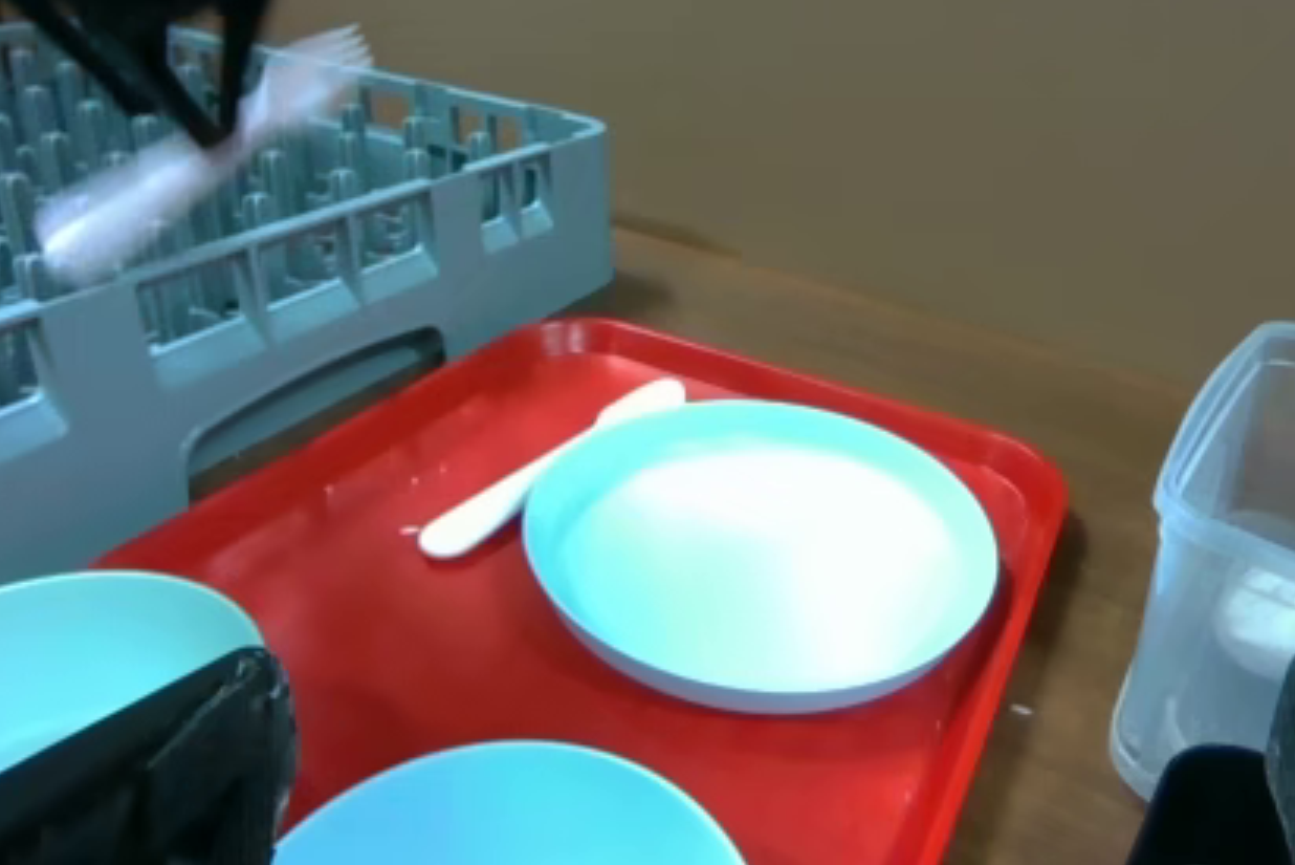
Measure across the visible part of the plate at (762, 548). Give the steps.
Physical span ≈ 18.0 cm
Edges: (529, 556), (997, 556)
Span in the image = 997 − 529 = 468 px
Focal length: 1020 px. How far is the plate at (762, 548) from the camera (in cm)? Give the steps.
Depth = focal length × physical span ÷ span in the image = 1020 × 18.0 ÷ 468 = 39.2 cm
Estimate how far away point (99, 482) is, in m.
0.37
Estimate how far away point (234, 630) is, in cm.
29.3
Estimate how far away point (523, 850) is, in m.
0.26
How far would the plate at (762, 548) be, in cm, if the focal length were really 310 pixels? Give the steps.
Depth = focal length × physical span ÷ span in the image = 310 × 18.0 ÷ 468 = 11.9 cm
